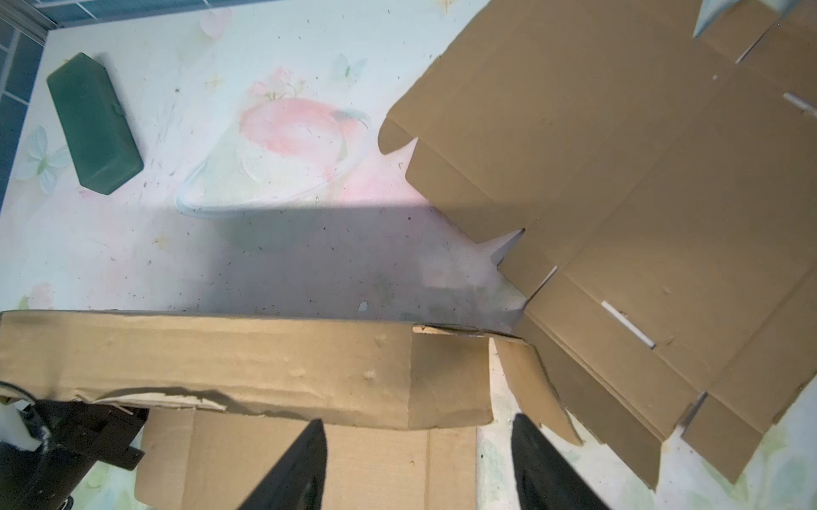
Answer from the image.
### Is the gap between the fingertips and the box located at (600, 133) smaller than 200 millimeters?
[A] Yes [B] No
[B]

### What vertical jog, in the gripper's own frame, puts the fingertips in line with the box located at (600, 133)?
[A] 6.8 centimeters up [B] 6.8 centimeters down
[A]

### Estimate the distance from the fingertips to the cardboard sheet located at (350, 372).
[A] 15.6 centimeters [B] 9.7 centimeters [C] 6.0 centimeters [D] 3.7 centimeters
[C]

